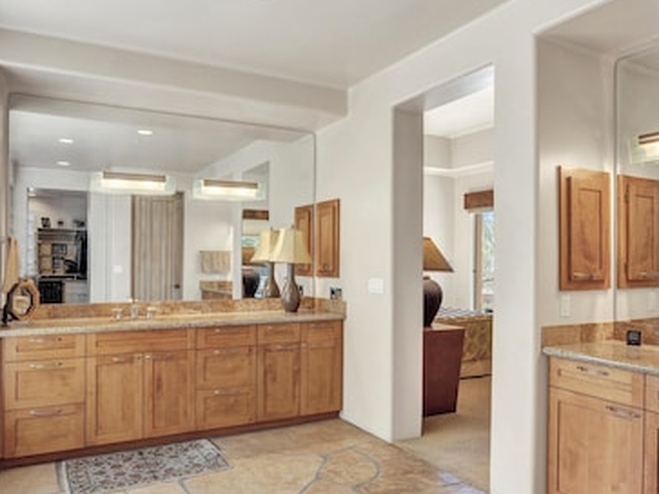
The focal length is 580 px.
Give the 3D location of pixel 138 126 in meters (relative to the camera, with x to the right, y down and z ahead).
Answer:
(-1.54, -0.98, 4.89)

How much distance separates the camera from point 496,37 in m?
3.31

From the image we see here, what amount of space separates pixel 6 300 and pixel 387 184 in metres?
2.81

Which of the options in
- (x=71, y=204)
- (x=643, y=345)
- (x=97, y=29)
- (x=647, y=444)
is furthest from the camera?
(x=71, y=204)

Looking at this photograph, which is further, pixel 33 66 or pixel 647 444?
pixel 33 66

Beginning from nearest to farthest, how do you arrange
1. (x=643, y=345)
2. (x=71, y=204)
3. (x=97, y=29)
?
(x=643, y=345)
(x=97, y=29)
(x=71, y=204)

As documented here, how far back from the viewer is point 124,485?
11.6 feet

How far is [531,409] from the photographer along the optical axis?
3.00 meters

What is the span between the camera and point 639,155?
3165 mm

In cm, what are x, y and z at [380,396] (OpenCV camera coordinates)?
(40, 117, 439)

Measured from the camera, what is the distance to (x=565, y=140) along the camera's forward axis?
3.11m

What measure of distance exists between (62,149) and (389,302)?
2756 mm

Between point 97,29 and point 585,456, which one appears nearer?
point 585,456

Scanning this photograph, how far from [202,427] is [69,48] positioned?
2.81 meters

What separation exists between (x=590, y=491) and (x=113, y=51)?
4.01m

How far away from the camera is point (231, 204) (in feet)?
17.4

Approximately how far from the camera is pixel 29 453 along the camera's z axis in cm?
386

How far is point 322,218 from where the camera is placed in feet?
17.3

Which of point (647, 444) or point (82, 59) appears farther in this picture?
point (82, 59)

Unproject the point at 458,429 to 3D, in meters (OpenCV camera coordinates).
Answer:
(1.06, 1.49, 4.55)

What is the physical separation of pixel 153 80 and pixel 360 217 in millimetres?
1821

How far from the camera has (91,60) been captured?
405 centimetres

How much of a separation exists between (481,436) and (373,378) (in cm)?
96
